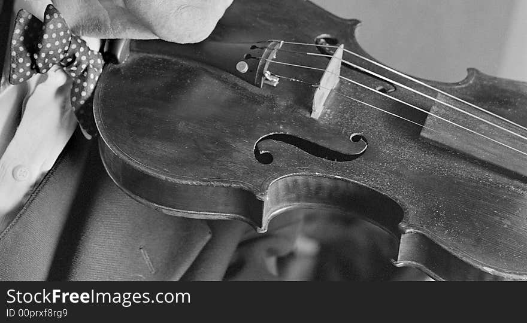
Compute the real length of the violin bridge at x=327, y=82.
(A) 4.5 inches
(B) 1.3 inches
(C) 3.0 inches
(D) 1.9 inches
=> D
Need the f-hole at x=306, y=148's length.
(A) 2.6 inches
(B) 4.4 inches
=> A
